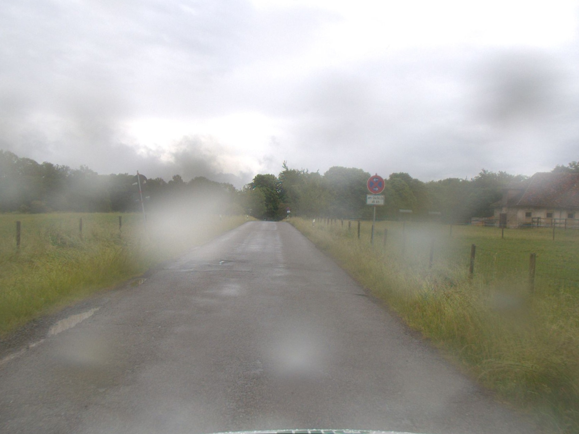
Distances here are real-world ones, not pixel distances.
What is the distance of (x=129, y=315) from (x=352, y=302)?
12.9ft

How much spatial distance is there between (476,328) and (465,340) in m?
0.31

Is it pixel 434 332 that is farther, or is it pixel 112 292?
pixel 112 292

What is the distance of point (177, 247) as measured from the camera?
66.9ft

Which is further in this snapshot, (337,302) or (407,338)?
(337,302)

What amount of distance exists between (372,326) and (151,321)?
123 inches

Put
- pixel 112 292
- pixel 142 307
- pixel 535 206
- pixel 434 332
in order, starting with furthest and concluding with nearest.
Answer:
pixel 535 206
pixel 112 292
pixel 142 307
pixel 434 332

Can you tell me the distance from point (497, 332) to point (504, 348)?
123 centimetres

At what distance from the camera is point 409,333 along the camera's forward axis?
799cm

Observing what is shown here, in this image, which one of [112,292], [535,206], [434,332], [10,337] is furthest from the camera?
[535,206]

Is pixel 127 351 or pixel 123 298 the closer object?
pixel 127 351

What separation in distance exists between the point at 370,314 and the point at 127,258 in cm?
683

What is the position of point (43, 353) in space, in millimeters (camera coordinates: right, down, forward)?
(-2721, 1442, 6479)

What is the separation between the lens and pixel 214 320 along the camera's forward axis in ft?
27.0

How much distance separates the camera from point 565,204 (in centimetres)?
7822

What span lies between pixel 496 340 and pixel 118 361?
417 centimetres

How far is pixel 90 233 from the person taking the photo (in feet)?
62.1

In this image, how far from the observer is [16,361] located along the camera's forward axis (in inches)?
238

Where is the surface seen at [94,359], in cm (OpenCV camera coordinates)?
(-204, 142, 614)

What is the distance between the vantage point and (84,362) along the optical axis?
6067 millimetres

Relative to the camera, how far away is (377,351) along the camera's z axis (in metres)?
6.81

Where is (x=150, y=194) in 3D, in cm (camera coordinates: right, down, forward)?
(-503, -79, 2112)

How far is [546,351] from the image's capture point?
469cm
